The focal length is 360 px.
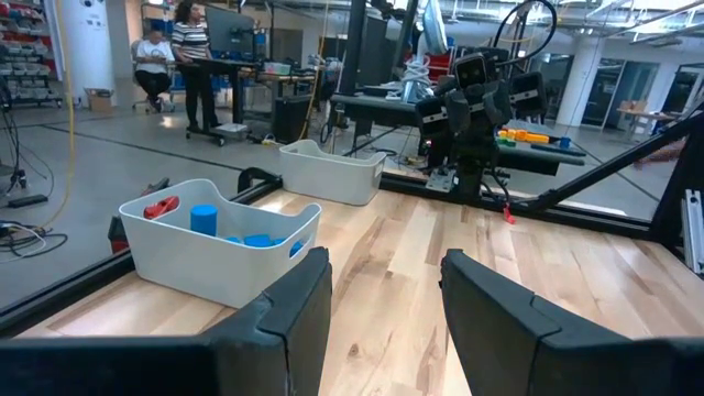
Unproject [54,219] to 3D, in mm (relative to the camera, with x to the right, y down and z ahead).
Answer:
(-1929, 114, 2263)

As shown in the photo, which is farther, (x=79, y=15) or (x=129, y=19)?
(x=129, y=19)

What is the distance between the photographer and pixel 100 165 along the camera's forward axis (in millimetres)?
3238

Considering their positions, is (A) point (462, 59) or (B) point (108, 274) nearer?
(B) point (108, 274)

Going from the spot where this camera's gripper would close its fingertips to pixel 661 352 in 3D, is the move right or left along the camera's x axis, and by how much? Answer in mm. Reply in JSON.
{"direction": "right", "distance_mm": 22}

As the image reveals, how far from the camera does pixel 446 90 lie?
60.4cm

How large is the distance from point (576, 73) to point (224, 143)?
441.5 centimetres

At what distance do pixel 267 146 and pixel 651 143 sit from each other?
165.61 inches

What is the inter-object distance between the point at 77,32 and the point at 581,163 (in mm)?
5436

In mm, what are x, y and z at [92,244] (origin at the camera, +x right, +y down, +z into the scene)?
(-1507, 248, 2029)

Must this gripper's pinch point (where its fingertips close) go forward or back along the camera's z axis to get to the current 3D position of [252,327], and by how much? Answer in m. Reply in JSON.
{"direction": "back", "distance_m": 0.048}

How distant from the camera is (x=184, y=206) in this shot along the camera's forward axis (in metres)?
0.471

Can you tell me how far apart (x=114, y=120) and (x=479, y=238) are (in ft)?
18.851

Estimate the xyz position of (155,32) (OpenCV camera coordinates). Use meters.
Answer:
(-2.469, -2.099, 4.373)

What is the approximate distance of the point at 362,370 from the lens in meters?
0.313

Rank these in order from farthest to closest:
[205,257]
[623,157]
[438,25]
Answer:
[438,25]
[623,157]
[205,257]

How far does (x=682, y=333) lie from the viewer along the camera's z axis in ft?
1.328

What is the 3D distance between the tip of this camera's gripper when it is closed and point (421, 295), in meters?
0.338

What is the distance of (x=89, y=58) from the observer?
4359mm

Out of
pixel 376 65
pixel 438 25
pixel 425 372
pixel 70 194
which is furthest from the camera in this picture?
pixel 70 194

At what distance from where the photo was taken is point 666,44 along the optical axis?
4045mm

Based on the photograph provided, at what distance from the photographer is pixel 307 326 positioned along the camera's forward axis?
0.235ft

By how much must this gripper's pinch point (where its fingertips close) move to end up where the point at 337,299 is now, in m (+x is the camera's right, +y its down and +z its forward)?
(-0.030, 0.092, 0.295)

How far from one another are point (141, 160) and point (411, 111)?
10.884ft

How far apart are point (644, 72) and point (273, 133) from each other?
4.565m

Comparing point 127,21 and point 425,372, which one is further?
point 127,21

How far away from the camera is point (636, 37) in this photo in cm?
409.5
